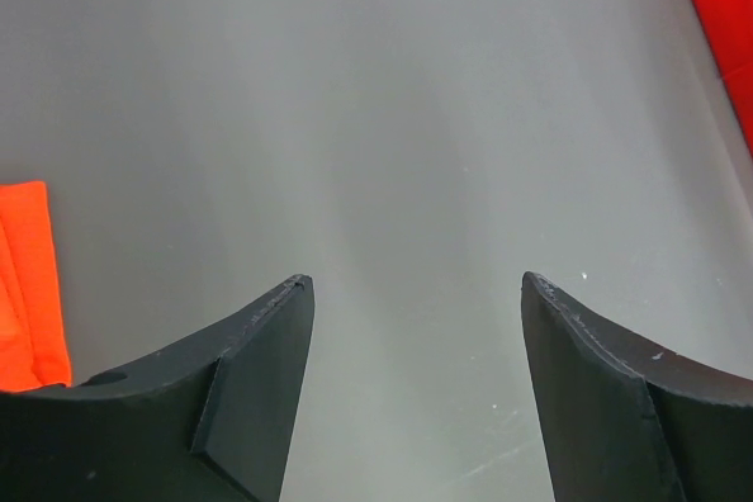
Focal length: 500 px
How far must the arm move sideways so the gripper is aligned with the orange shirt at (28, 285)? 25.0 cm left.
